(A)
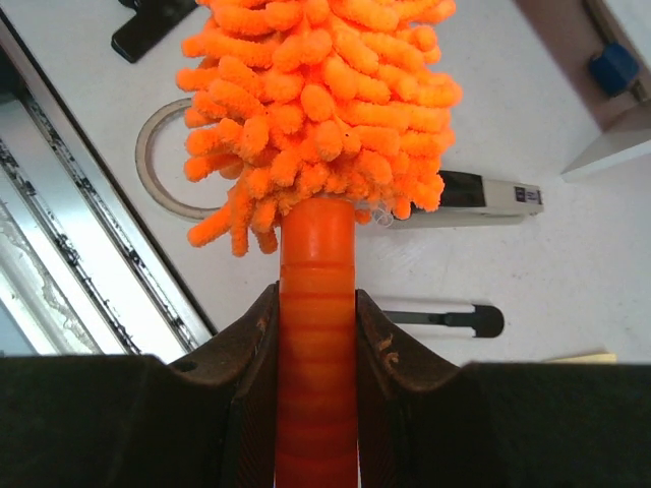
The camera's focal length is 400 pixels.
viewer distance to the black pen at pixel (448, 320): 320 mm
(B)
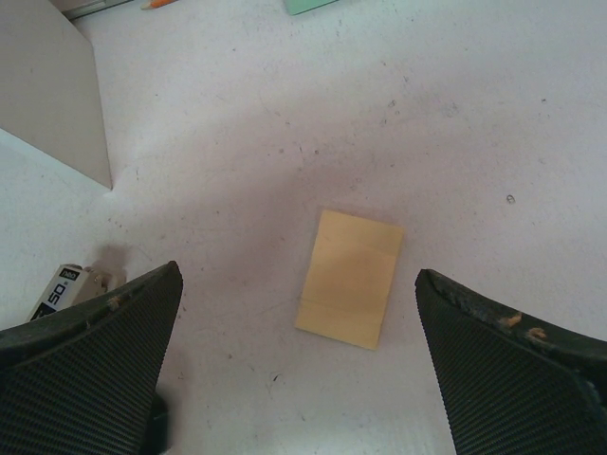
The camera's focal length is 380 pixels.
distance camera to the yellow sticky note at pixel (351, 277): 229 mm
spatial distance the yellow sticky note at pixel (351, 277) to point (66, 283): 177 mm
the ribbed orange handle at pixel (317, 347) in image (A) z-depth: 111 mm
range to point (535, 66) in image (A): 425 mm
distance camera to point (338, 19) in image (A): 116 mm
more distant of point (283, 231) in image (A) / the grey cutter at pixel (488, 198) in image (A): the grey cutter at pixel (488, 198) in image (A)
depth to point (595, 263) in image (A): 401 mm
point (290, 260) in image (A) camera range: 119 mm
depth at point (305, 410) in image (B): 221 mm
